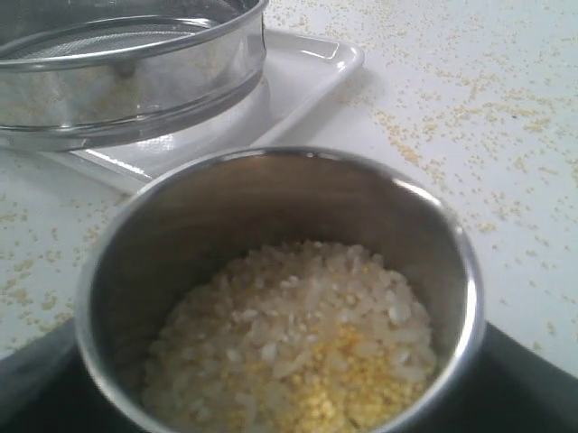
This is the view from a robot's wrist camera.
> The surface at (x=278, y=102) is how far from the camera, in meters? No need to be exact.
Approximately 0.29 m.
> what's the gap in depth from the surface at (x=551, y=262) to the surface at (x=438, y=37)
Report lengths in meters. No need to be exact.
It's 0.18 m farther away.
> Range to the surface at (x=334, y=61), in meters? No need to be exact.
The surface at (x=334, y=61) sits about 0.32 m away.
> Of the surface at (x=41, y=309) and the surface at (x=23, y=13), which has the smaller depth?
The surface at (x=41, y=309), it seems.
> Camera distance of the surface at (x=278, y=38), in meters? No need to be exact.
0.36 m or so.
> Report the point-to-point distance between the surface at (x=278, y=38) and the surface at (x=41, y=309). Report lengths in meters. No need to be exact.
Straight line: 0.27 m.
